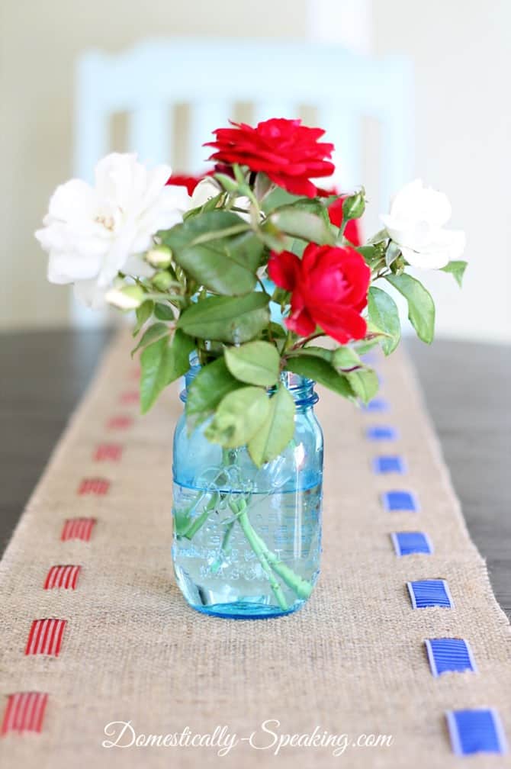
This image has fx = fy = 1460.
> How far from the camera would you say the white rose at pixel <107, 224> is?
73.8 centimeters
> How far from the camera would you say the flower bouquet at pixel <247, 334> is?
75.3 centimeters
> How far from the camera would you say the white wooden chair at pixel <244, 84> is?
183.3 centimeters
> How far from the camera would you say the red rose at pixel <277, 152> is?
72.4 centimeters
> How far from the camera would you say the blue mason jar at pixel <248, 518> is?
79.8 centimeters
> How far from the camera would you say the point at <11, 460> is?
113.3 centimeters
